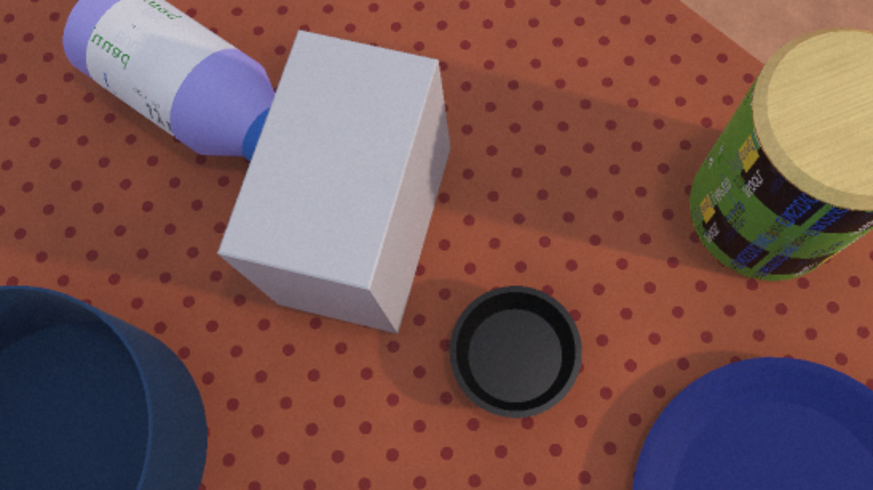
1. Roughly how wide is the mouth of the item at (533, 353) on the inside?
about 5 cm
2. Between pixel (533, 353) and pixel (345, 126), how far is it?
about 14 cm
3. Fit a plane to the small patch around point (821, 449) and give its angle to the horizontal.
about 0 degrees
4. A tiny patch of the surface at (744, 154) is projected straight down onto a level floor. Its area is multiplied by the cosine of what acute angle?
about 90 degrees
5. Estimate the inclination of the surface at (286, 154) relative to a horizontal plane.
about 0 degrees
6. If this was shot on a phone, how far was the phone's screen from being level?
about 17 degrees
